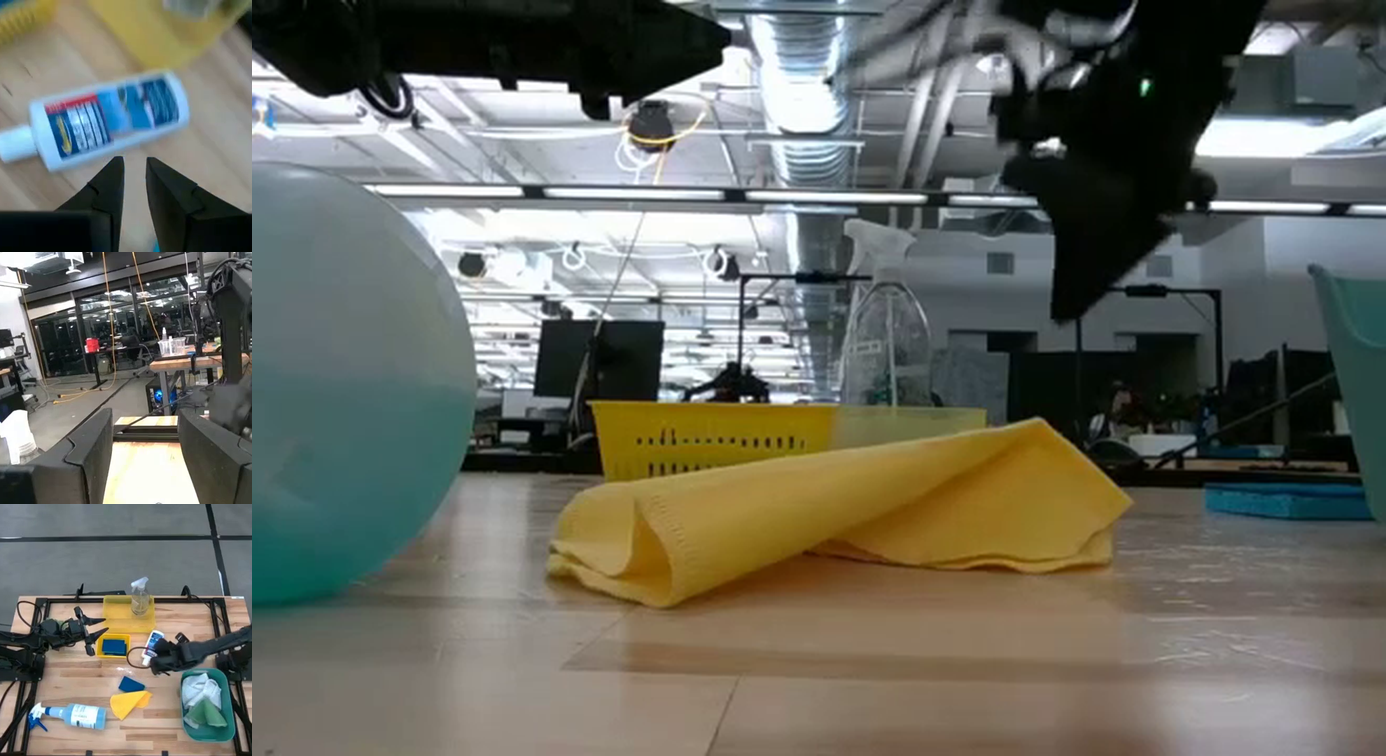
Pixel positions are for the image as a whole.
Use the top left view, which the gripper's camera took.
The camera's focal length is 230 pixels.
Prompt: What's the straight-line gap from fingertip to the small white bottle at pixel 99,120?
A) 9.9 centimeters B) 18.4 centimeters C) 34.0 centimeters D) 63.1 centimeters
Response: A)

